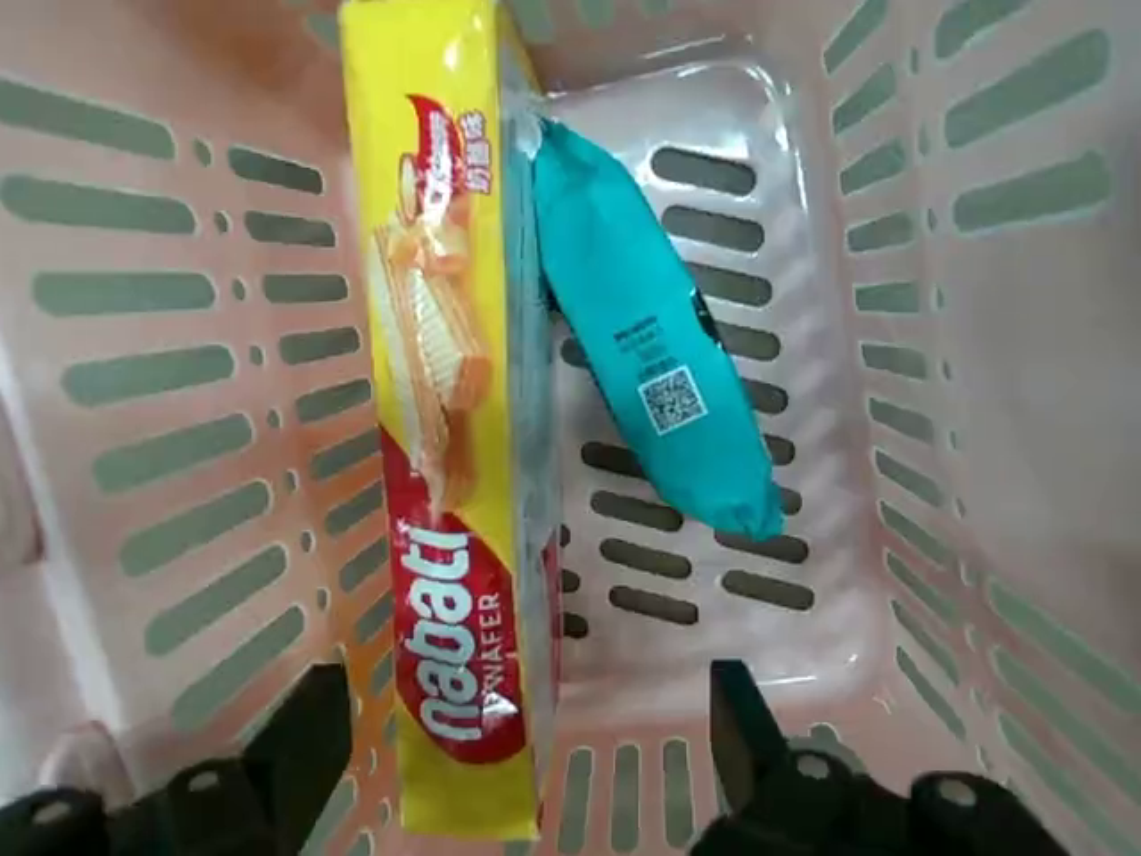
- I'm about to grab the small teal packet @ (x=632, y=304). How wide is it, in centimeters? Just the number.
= 3.4
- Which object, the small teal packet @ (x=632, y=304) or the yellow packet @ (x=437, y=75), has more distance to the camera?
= small teal packet
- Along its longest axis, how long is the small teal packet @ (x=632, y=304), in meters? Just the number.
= 0.122
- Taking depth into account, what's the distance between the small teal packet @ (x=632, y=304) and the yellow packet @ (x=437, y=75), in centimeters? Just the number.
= 7.5
